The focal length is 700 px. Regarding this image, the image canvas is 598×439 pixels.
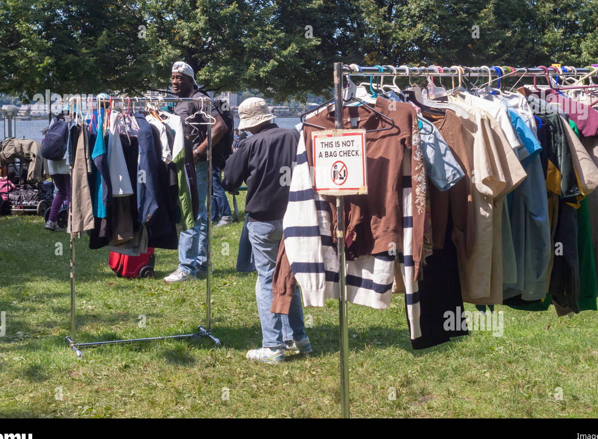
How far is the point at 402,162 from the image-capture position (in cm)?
348

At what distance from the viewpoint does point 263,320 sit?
19.2 ft

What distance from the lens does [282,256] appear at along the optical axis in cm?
423

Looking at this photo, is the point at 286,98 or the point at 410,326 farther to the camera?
the point at 286,98

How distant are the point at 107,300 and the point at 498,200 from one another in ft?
17.5

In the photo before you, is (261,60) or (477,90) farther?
(261,60)

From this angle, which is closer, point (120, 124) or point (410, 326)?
point (410, 326)

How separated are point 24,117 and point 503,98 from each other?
87.1 ft

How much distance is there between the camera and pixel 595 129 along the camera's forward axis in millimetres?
3848

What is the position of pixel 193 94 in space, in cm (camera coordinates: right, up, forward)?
(-111, 130, 726)

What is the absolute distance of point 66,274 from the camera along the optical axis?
904cm

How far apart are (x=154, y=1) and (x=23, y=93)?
7117 mm

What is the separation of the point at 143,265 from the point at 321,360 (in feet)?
12.0

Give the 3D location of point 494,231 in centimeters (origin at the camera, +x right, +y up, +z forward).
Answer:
(104, -6, 369)

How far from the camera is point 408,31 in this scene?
94.5 feet

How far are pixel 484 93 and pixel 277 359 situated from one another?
2866 millimetres

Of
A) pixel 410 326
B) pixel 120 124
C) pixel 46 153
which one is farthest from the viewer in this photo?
pixel 46 153

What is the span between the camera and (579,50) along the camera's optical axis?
101ft

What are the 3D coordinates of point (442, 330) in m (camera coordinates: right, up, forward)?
(0.78, -0.60, 3.76)

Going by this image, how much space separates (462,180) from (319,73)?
91.6 feet

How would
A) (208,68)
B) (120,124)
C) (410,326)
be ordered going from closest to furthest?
1. (410,326)
2. (120,124)
3. (208,68)

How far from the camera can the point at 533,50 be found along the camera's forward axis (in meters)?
31.1

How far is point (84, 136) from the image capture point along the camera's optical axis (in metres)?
5.63
